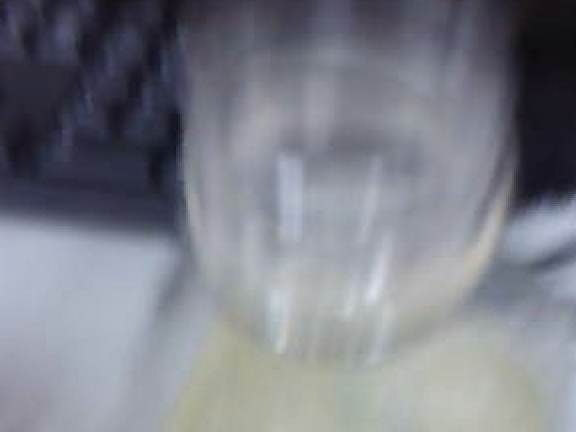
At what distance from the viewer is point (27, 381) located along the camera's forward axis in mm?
265

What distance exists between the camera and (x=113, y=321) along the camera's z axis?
10.95 inches

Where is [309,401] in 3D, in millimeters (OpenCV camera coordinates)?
(6, 51, 251)

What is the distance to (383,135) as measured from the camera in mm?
282

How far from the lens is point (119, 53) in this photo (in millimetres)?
327

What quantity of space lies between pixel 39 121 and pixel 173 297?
0.072m

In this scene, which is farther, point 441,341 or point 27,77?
point 27,77

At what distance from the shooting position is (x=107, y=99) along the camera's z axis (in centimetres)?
30.7

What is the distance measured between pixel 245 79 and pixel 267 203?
4.7cm

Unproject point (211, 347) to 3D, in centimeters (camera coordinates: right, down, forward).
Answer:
(-2.2, 3.8, 26.9)

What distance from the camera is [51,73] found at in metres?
0.321

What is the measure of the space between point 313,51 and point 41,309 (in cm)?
11.4

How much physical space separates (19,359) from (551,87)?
182 mm

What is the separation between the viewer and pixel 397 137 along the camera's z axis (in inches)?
11.07

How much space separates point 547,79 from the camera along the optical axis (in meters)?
0.293

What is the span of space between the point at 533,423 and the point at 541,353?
0.023 meters

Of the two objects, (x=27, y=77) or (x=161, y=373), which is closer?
(x=161, y=373)

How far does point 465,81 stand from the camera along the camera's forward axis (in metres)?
0.290

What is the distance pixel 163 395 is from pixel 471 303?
3.68 inches

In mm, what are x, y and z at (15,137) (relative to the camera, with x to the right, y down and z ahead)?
(-84, -24, 298)
